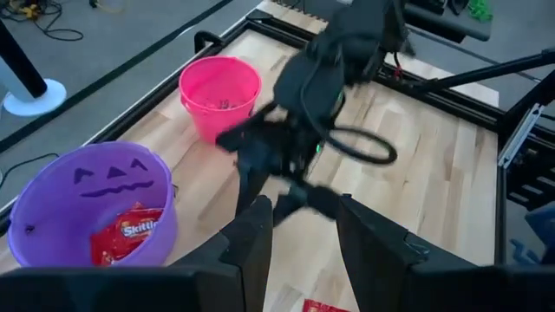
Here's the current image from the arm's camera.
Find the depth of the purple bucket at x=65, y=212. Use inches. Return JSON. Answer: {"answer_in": 15.2}
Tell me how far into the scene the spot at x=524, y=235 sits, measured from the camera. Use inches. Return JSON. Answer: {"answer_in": 38.4}
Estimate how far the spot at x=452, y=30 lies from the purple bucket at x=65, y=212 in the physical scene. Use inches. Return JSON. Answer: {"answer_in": 42.7}
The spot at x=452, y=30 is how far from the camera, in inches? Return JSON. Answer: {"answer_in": 34.6}
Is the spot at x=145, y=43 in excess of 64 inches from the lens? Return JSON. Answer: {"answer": true}
